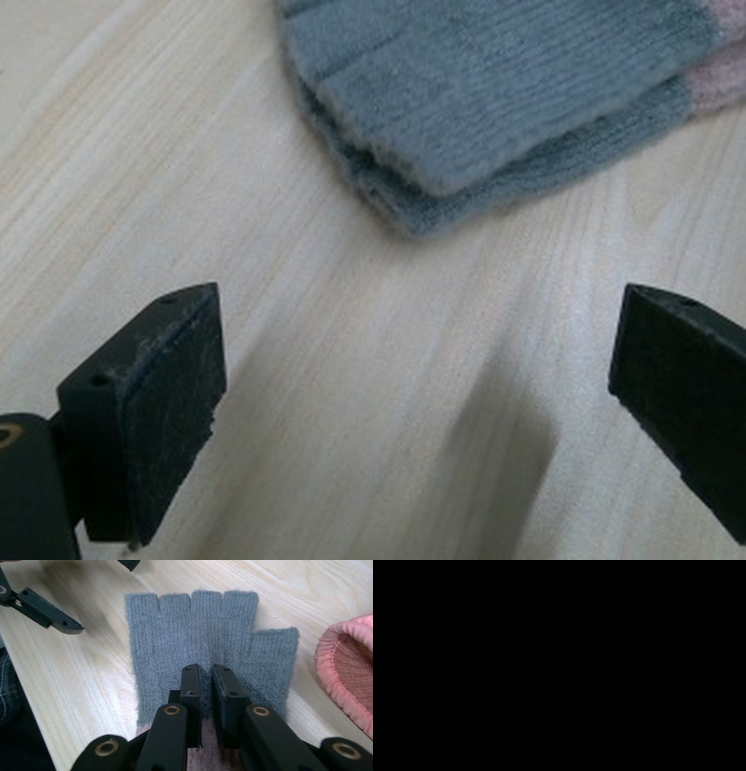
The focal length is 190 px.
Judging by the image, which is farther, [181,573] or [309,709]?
[181,573]

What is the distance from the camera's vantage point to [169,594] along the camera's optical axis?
13.9cm

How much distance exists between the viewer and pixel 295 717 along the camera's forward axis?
0.122 m

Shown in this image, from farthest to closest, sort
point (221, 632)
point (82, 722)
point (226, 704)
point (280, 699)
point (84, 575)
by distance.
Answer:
point (84, 575) > point (82, 722) > point (221, 632) > point (280, 699) > point (226, 704)

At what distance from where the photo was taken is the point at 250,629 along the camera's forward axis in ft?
0.412

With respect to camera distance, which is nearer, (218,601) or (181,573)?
(218,601)

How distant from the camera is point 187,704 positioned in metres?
0.075

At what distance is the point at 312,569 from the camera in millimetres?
156

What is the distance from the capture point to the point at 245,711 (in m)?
0.069

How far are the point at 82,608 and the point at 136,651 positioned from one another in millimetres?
106

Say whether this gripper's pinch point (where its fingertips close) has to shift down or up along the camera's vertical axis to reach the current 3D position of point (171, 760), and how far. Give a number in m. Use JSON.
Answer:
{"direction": "down", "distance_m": 0.017}

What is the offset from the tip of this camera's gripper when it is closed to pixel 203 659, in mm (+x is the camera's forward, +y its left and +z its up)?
(1, -1, 10)

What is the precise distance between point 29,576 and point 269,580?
0.264m

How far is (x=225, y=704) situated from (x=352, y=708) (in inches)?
3.40

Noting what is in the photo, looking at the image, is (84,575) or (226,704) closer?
(226,704)

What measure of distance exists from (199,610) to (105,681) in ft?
0.307

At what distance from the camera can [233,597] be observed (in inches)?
5.57

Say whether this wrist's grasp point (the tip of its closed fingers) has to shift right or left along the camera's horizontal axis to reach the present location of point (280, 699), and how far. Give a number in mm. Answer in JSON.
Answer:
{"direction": "right", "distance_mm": 43}

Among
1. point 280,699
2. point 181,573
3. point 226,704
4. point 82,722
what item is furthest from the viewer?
point 181,573

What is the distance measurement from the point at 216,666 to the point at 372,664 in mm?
78

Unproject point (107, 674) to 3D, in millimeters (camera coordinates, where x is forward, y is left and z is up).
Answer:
(157, 64, -8)

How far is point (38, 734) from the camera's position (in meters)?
0.231

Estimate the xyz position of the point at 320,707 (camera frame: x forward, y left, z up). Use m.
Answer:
(0.121, -0.086, -0.027)

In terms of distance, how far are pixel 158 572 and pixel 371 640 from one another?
168 mm

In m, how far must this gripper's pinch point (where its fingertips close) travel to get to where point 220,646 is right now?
0.024

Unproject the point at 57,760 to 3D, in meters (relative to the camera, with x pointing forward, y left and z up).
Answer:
(0.140, 0.095, -0.070)

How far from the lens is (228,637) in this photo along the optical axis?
0.406ft
